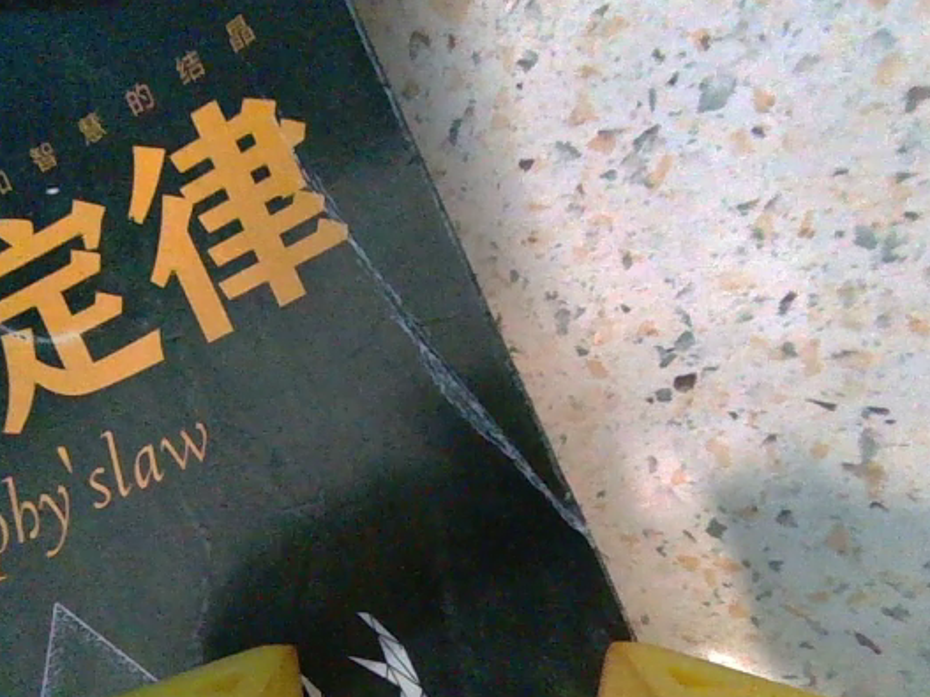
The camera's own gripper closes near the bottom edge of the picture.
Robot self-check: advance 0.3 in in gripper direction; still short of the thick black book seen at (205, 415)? yes
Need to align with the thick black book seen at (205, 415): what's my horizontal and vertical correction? left: 1.4 in; up: 1.2 in
